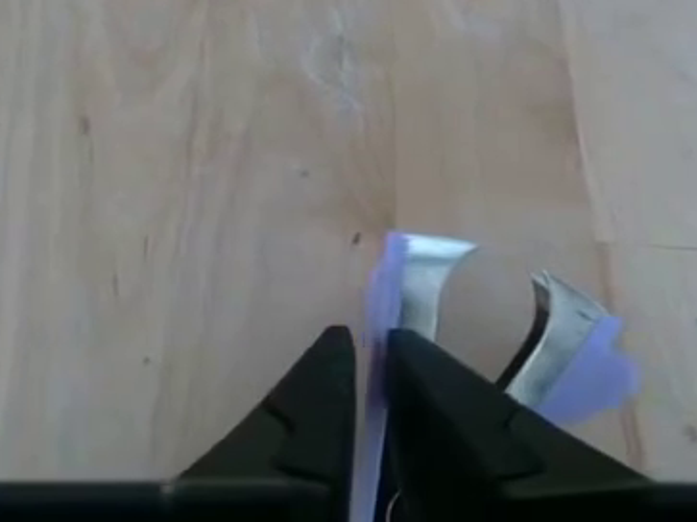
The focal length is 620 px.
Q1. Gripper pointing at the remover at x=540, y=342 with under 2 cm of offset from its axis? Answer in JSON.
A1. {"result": false}

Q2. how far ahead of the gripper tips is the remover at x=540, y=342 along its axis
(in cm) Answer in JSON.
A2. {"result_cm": 1.8}

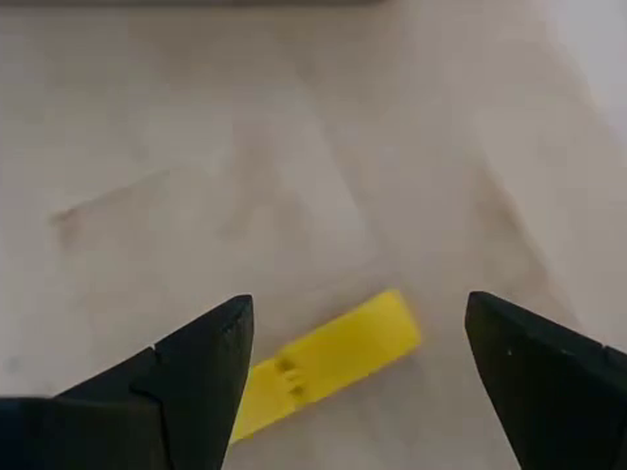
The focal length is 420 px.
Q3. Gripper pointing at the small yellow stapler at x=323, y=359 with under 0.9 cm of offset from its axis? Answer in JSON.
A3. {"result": false}

